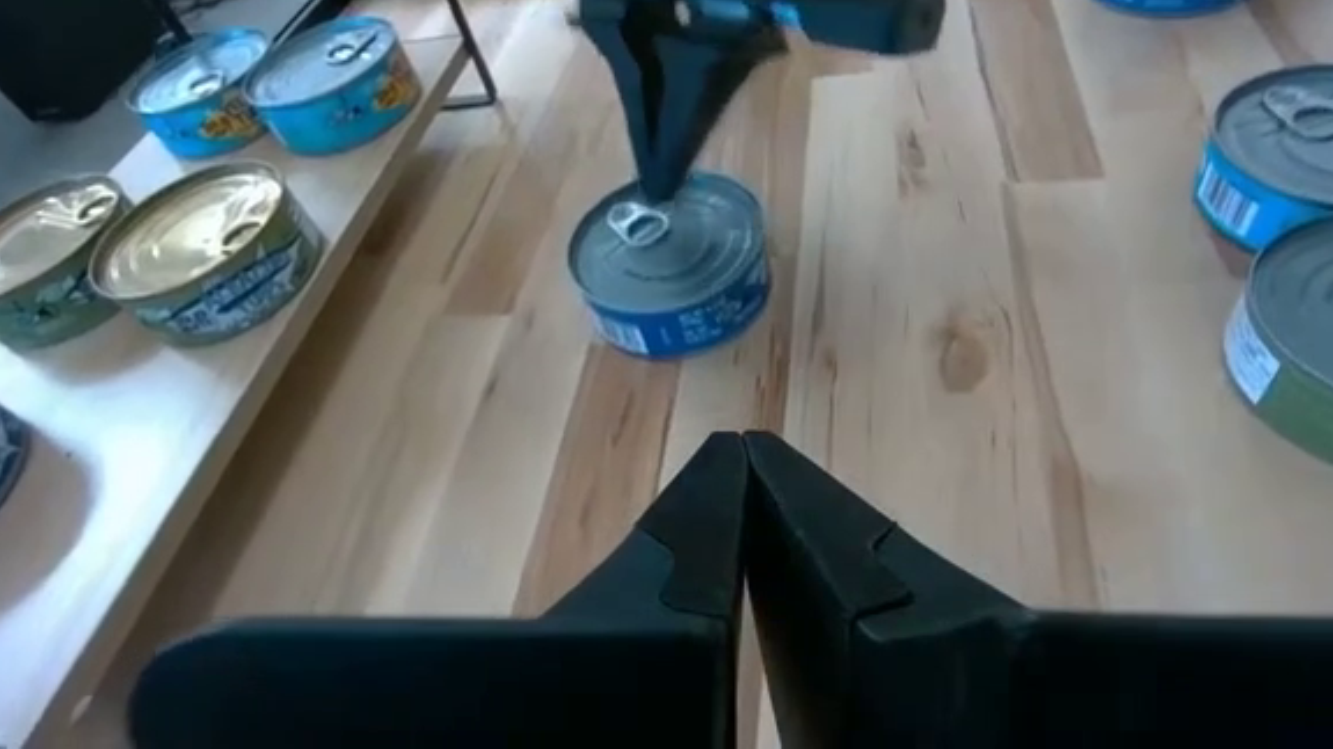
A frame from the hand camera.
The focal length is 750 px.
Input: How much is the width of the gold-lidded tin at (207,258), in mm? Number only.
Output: 77
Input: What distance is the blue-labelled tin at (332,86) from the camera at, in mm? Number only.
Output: 375
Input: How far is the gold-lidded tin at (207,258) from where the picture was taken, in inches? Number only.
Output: 12.0
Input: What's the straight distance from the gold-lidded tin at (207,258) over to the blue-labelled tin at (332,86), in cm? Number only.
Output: 11.9
